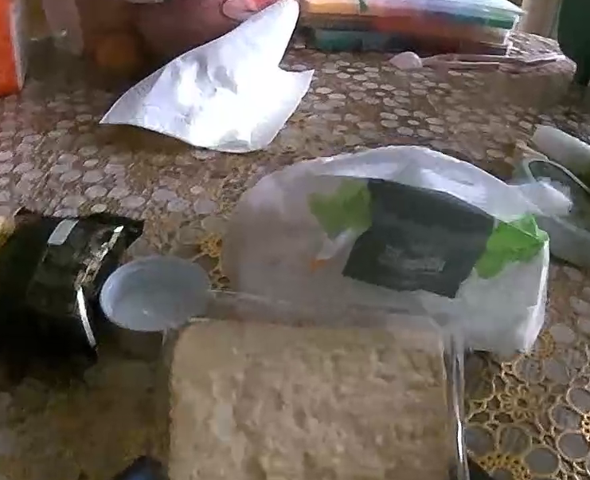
Is distance camera to the surface at (288, 277) smaller than 10 cm? (Y/N) N
How far from the camera would you say the surface at (490, 169) is? ~33.1 cm
More than 40 cm between the camera and the surface at (363, 166)? (Y/N) N
